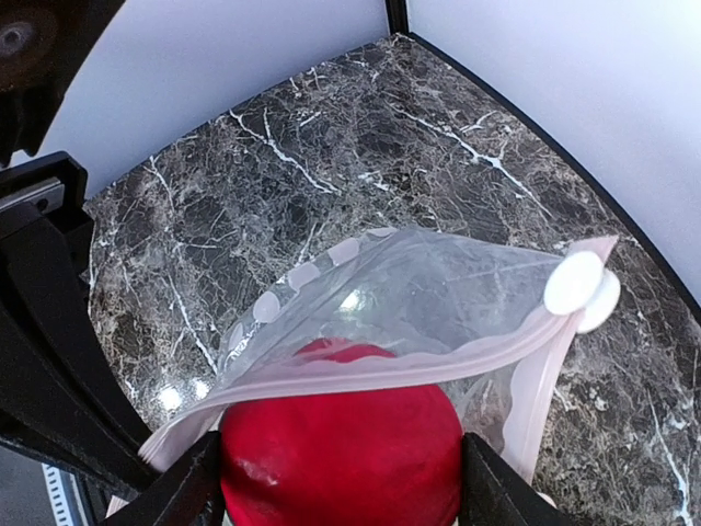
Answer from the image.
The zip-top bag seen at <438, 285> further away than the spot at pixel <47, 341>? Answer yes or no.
yes
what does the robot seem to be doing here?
it seems to be putting a round red object into a clear plastic bag, or taking it out.
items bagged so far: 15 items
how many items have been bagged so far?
15 items
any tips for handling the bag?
it's thin and floppy, so keep its mouth open and move gently so the gripper doesn't snag it.
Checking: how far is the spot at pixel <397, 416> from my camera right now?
about 86 mm
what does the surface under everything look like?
it's a dark grey marble-look surface with white veins.
